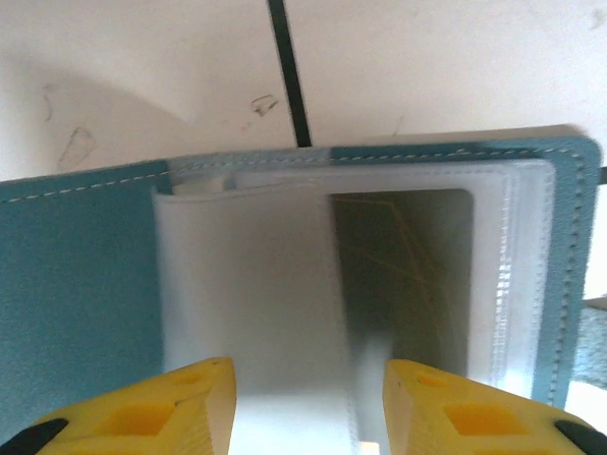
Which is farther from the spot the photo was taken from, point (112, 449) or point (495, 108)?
Point (495, 108)
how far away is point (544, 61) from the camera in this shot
Approx. 0.085 m
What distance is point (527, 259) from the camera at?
Approx. 0.091 m
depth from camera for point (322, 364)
Approx. 0.105 m
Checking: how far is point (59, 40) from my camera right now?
Approx. 0.104 m
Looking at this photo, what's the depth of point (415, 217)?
Approx. 0.091 m
